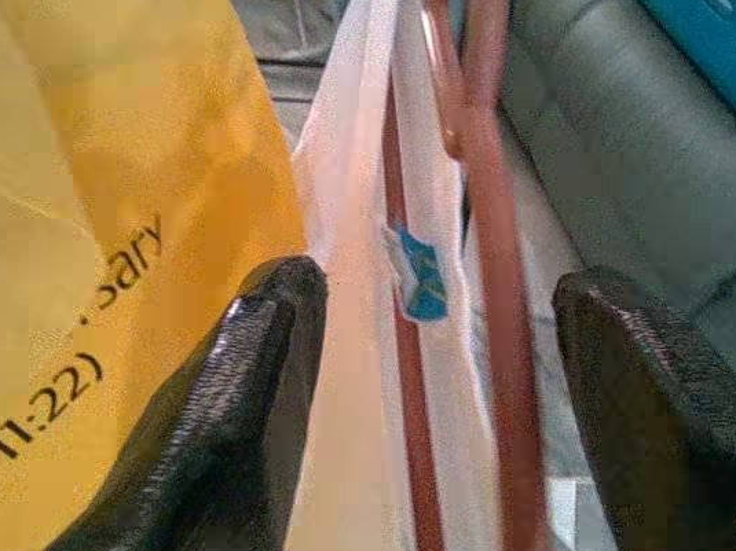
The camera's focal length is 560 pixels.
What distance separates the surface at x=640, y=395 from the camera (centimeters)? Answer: roughly 7.0 cm
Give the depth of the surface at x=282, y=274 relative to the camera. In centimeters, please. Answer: roughly 8.7 cm
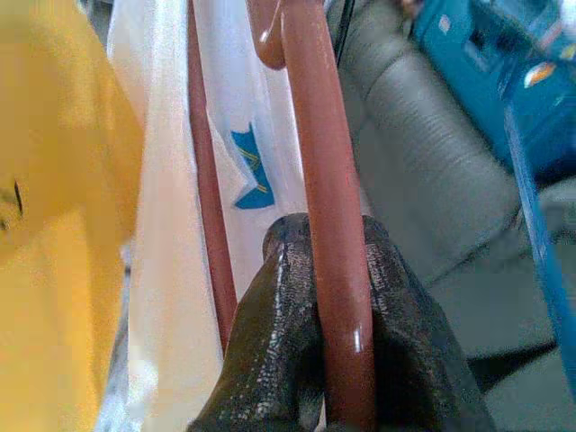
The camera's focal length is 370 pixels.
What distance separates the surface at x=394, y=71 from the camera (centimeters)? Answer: roughly 94.5 cm
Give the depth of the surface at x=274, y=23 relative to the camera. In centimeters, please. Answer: roughly 7.6 cm
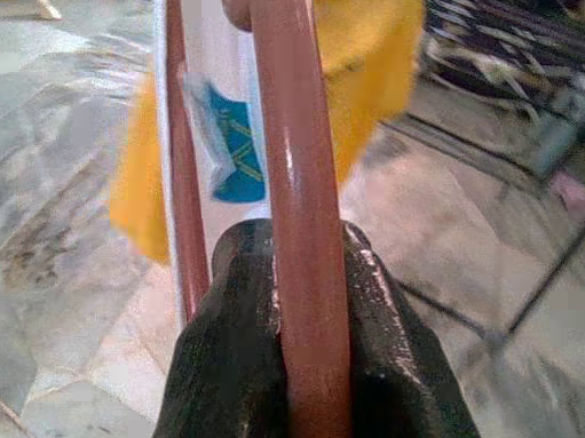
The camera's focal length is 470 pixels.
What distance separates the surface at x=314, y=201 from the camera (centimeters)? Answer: roughly 6.1 cm
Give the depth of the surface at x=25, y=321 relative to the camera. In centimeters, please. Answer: roughly 87.4 cm
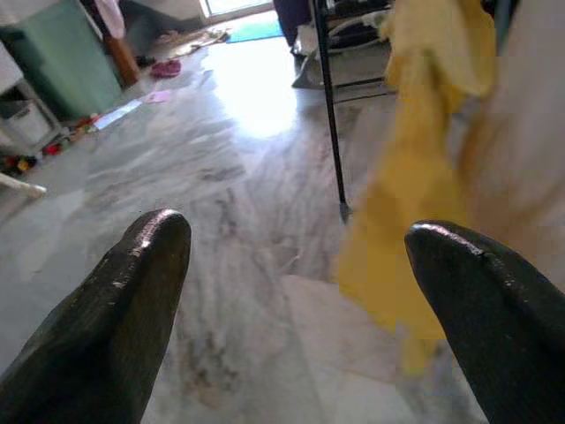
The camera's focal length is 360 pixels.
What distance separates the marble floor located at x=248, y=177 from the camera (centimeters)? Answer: roughly 133.4 cm
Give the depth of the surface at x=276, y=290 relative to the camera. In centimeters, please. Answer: roughly 98.1 cm
